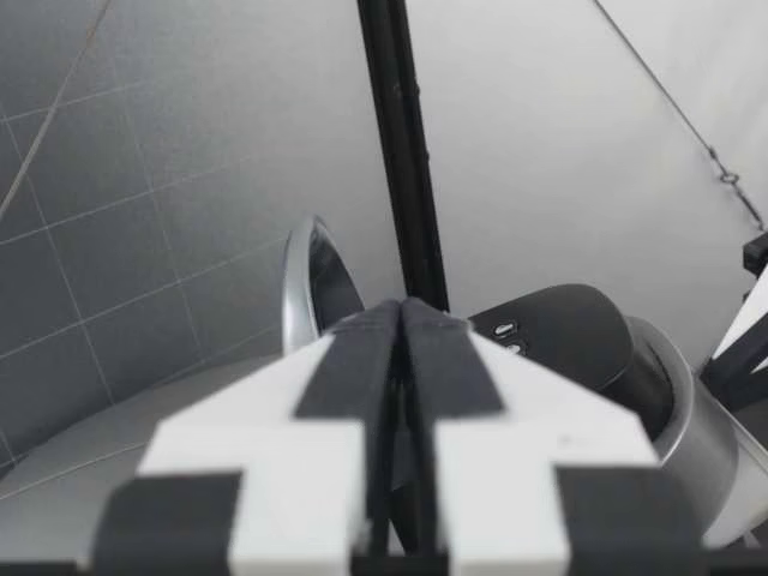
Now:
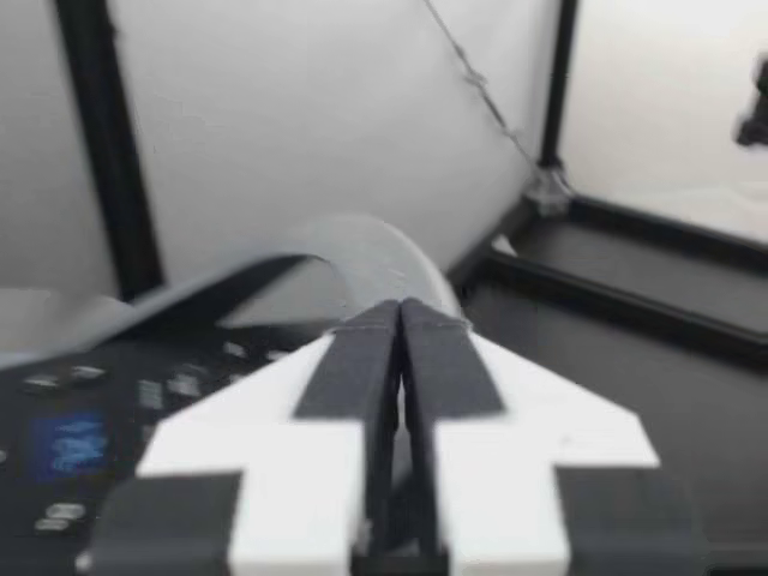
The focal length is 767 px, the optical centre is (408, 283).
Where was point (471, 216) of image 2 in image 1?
[726, 310]
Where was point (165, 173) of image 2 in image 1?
[453, 265]
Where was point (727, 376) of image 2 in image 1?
out of view
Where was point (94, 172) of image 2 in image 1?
[401, 264]
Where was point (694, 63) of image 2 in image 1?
out of view
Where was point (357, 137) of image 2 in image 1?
[613, 234]
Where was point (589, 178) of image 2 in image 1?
out of view
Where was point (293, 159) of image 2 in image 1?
[557, 253]
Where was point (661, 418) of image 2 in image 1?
out of view
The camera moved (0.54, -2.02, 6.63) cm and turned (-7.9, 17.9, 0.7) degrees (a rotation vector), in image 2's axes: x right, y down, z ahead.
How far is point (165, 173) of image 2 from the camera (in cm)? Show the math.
Match in image 1: (453, 265)
Lens distortion: small
Corrected for the turn = (453, 265) rotated by (7.9, -17.9, -0.7) degrees = (207, 156)
Disparity in x = 207 - 165 = 42 px
Pixels from centre = 207 - 408 = -201 px
Depth = (focal length * move right - pixels from centre * move ahead) / disparity = (767 * 0.54 - (-201) * 6.63) / 42 = (414.18 - (-1332.63)) / 42 = 1746.81 / 42 = 41.6 cm
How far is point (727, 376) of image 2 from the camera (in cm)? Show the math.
Match in image 1: out of view, so can't triangulate
Estimated depth ~ 64.3 cm
